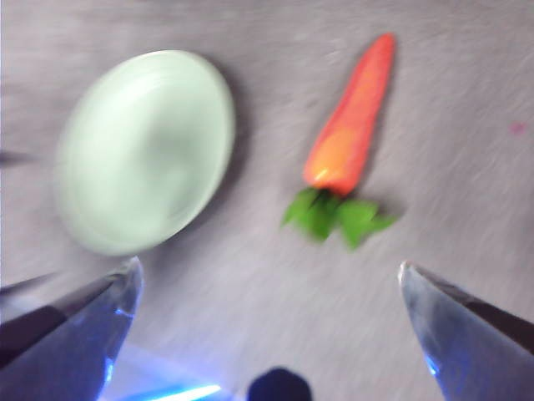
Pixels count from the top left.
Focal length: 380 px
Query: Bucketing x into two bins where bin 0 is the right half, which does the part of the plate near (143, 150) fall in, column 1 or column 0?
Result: column 1
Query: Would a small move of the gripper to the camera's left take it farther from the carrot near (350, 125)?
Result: yes
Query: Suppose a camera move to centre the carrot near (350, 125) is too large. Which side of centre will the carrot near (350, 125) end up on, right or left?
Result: left
